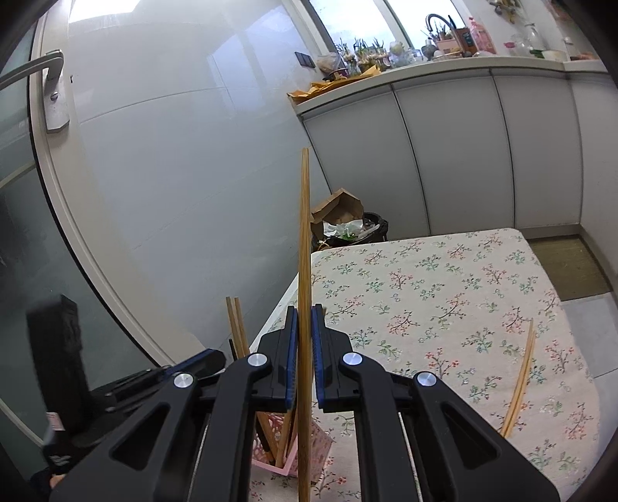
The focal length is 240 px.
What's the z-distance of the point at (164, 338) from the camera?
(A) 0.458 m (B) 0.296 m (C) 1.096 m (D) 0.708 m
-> B
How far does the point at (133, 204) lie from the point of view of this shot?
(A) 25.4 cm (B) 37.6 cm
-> B
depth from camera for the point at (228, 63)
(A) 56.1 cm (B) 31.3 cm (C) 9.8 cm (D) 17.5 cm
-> A
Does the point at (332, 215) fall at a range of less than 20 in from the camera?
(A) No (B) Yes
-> A
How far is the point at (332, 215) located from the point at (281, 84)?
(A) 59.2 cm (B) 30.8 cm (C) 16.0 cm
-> A
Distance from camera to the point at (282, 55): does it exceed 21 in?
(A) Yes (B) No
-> A
